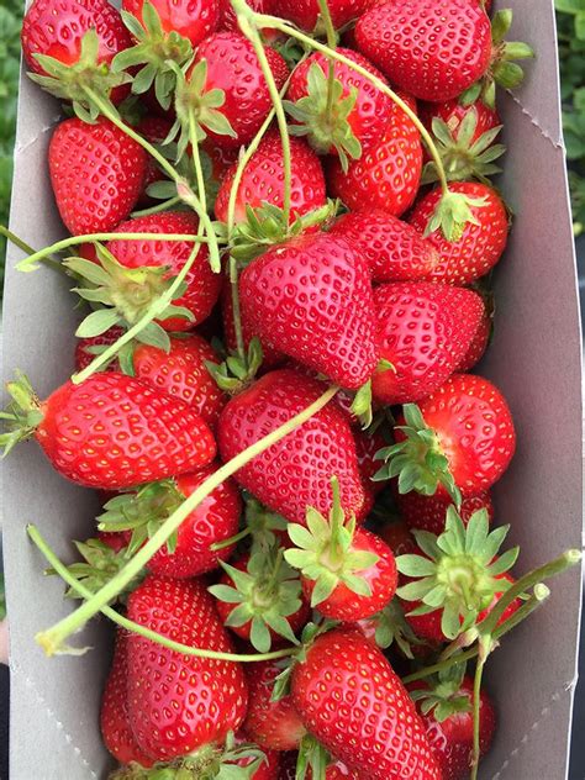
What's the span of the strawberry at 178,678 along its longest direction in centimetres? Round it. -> 5
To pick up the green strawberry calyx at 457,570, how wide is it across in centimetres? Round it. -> 3
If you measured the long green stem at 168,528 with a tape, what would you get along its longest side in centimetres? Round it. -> 8
